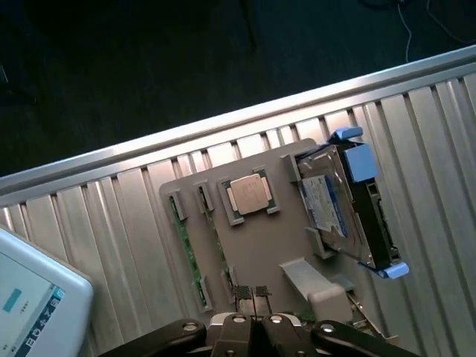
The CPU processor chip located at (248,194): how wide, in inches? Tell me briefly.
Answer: About 2.0 in across.
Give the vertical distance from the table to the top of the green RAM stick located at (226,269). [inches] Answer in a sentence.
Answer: It reaches 1.3 in.
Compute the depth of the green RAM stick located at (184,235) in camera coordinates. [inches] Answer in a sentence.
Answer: The green RAM stick located at (184,235) sits about 13.8 in away.
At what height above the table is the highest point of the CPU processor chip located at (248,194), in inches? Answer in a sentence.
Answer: Its top is 0.9 in up.
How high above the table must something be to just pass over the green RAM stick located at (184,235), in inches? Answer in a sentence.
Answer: Its top is 1.3 in up.
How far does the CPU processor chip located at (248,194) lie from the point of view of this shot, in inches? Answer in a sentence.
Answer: It's roughly 14.0 in from the lens.
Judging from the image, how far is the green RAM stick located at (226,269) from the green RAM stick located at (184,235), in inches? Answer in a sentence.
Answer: My estimate is 2.6 in.
